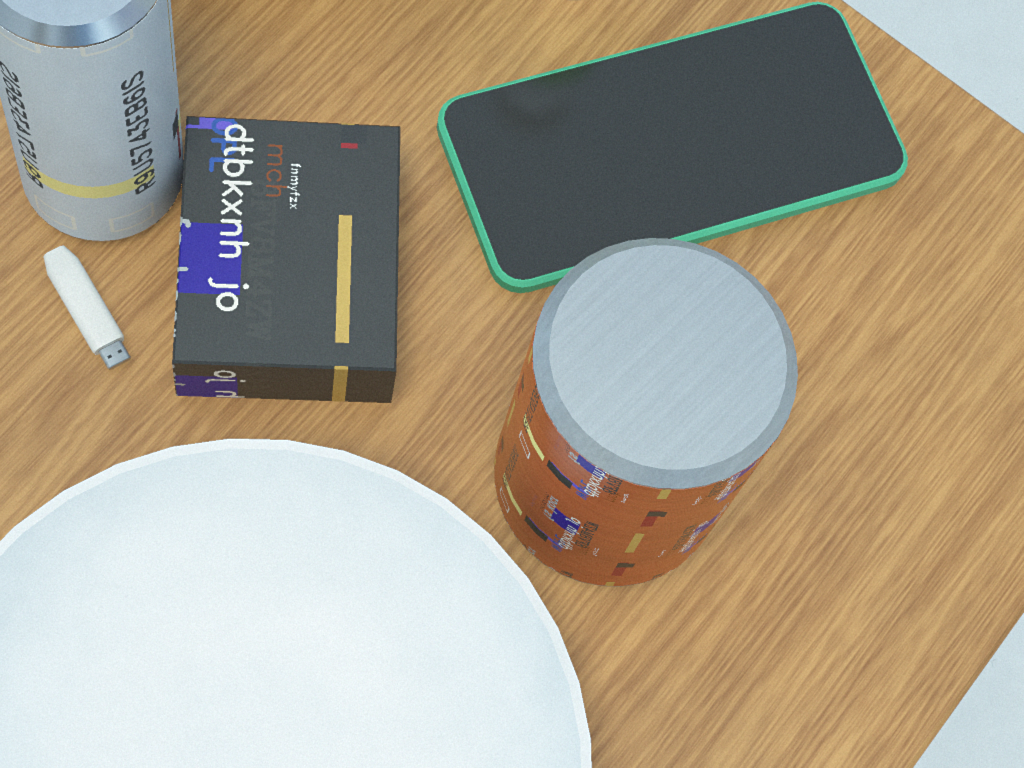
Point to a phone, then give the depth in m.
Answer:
(670,142), 0.695 m

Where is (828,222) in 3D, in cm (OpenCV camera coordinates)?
(10.9, -5.6, 70.1)

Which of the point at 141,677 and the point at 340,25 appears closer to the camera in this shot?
the point at 141,677

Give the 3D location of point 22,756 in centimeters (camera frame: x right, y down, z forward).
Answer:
(-14.3, 10.9, 59.4)

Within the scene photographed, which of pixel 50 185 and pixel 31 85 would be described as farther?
pixel 50 185

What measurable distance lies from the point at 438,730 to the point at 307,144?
0.19 metres

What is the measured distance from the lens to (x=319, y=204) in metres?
0.65

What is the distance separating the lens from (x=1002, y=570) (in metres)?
0.66

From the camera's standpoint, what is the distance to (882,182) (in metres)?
0.70

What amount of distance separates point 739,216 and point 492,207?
3.31 inches

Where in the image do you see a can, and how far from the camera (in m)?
(641, 409), 0.550 m

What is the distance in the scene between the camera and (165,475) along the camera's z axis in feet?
1.97

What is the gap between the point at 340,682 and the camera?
24.46 inches

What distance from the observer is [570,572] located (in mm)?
636

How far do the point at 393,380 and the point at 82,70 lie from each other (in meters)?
0.14

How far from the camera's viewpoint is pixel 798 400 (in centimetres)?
67.6

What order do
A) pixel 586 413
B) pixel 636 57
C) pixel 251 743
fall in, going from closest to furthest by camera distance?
pixel 586 413 < pixel 251 743 < pixel 636 57

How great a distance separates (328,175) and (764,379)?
17.2 centimetres

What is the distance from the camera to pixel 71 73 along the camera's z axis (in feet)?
1.84
